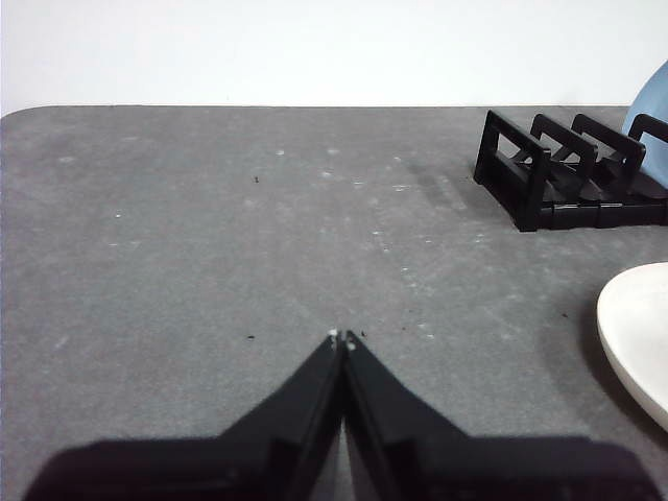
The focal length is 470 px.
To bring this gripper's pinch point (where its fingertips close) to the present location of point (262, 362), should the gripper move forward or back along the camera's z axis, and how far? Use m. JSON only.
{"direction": "forward", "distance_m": 0.153}

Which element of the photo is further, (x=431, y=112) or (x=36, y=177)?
(x=431, y=112)

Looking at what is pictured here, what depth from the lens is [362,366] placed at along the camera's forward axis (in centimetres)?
10.6

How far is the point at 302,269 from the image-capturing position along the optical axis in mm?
367

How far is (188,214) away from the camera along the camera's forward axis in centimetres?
43.1

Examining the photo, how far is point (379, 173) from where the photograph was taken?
20.93 inches

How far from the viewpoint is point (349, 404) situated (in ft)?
0.348

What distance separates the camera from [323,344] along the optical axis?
11.9 centimetres

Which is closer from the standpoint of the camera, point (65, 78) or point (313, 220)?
point (313, 220)

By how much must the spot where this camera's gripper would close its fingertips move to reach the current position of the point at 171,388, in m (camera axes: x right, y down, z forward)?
(-0.095, 0.050, 0.134)

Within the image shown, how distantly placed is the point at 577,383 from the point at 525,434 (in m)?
0.057

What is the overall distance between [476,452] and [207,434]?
0.217 m

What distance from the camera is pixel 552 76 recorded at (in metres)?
0.764

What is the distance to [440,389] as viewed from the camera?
275 mm

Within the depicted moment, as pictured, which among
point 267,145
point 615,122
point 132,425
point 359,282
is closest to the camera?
point 132,425

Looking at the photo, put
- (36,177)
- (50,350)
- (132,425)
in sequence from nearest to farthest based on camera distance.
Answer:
1. (132,425)
2. (50,350)
3. (36,177)

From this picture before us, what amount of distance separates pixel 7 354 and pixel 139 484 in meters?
0.292

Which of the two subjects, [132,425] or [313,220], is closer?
[132,425]

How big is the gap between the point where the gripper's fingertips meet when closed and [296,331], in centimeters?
18.2

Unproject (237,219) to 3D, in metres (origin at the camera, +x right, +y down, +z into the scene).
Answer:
(-0.094, -0.029, 0.428)

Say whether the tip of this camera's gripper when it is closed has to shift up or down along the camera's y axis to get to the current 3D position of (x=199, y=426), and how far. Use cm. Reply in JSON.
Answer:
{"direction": "down", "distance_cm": 6.4}

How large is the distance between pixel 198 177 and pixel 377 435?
45.9cm

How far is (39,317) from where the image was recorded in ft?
1.013

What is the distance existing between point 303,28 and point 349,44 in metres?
0.070

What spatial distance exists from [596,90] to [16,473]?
0.885 meters

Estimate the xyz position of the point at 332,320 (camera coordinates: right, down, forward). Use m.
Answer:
(-0.006, 0.047, 0.320)

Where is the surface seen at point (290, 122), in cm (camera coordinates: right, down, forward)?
(-7.2, -18.1, 66.6)
